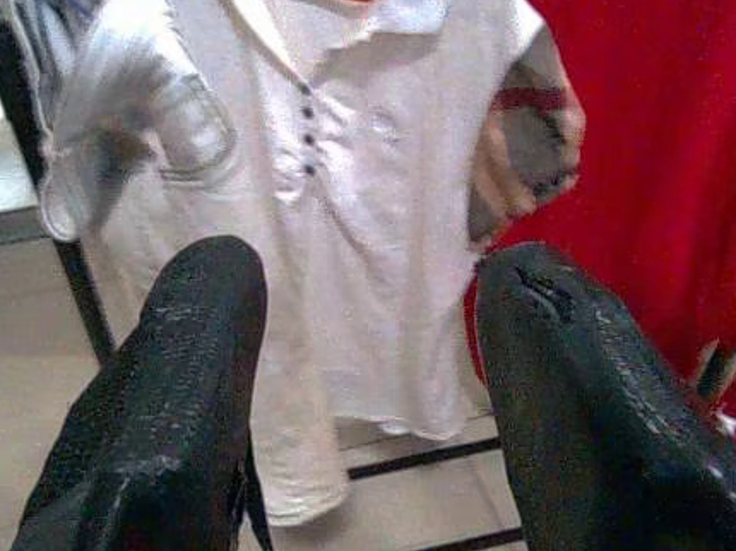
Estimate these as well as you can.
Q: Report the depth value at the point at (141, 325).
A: 77 mm
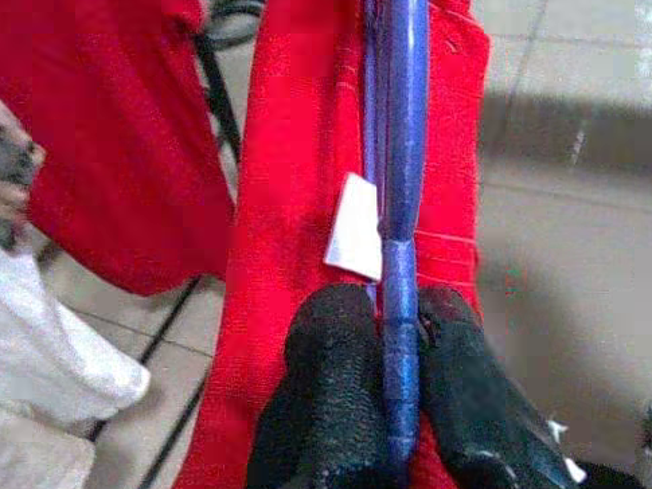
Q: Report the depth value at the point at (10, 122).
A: 452 mm
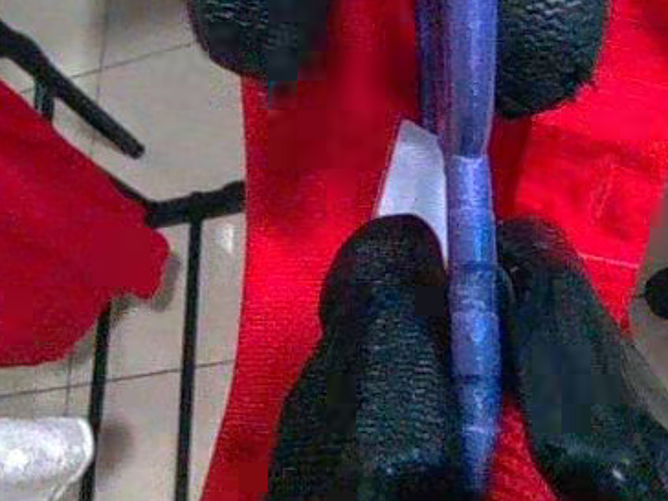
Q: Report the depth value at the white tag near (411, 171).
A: 112 mm
